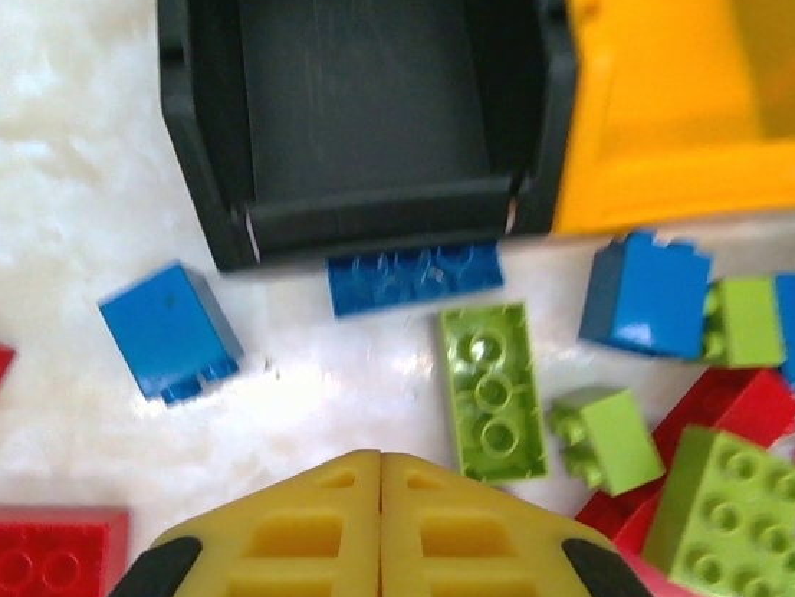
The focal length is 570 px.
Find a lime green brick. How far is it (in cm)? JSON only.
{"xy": [598, 423], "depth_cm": 19.4}
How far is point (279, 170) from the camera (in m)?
0.234
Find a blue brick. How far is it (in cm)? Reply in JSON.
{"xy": [384, 279], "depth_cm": 20.8}
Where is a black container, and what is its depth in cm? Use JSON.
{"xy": [368, 78], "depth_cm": 24.2}
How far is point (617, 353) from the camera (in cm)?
22.9
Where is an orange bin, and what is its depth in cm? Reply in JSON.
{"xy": [710, 25], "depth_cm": 24.9}
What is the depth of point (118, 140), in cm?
23.8
